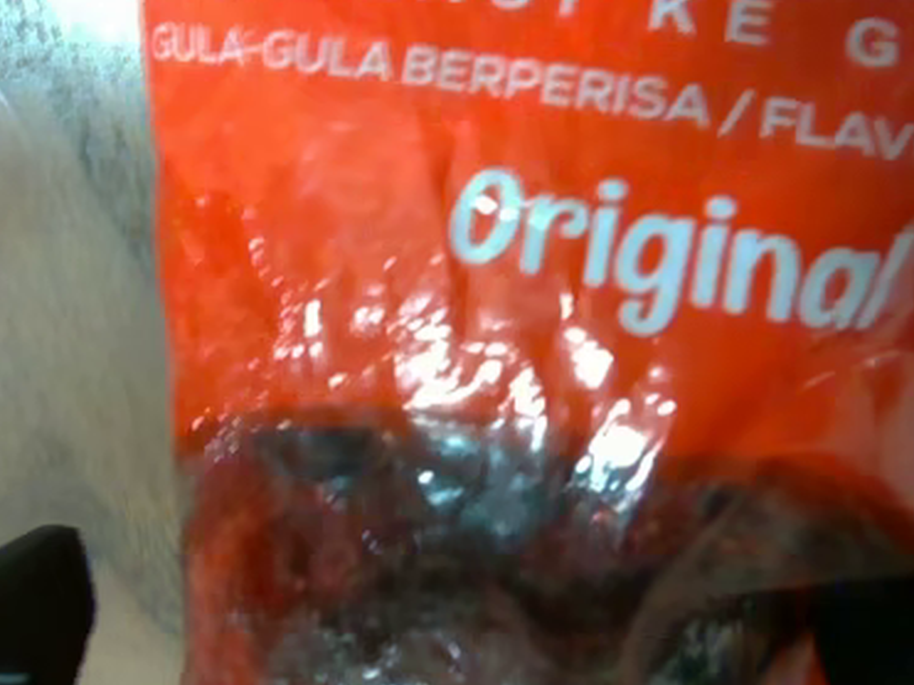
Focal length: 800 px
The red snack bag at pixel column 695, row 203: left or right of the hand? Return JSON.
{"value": "right"}
